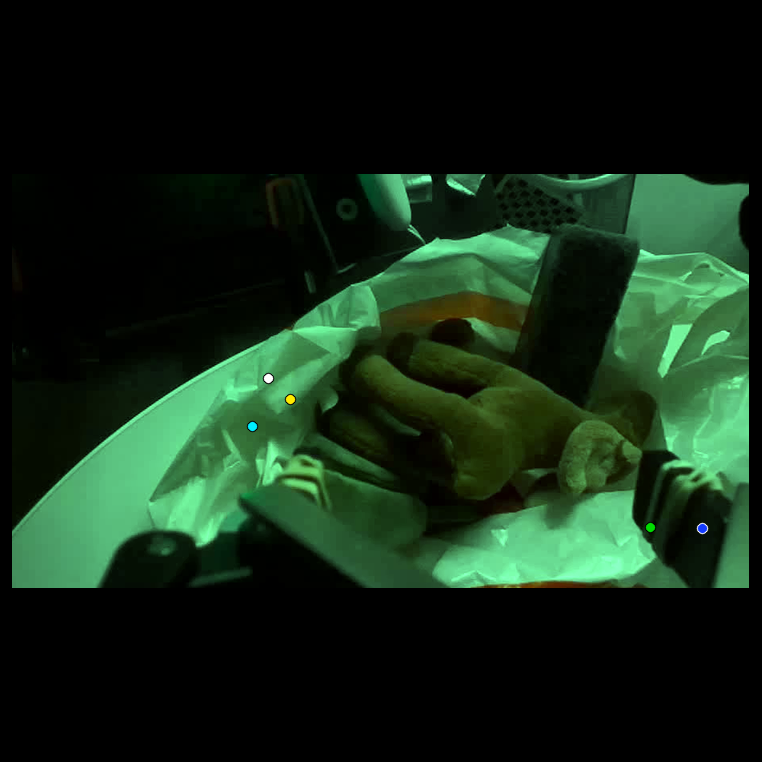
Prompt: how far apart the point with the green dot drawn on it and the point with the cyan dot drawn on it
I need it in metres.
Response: It comes to 0.245 meters.

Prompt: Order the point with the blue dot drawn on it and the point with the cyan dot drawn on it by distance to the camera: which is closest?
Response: The point with the blue dot drawn on it is closer.

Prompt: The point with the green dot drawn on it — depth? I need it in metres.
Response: That's 0.156 meters.

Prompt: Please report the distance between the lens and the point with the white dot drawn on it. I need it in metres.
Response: Estimated at 0.342 meters.

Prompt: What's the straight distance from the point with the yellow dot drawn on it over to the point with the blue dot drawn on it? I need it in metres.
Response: 0.241 meters or so.

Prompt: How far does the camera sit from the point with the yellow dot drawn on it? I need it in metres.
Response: About 0.339 meters from the camera.

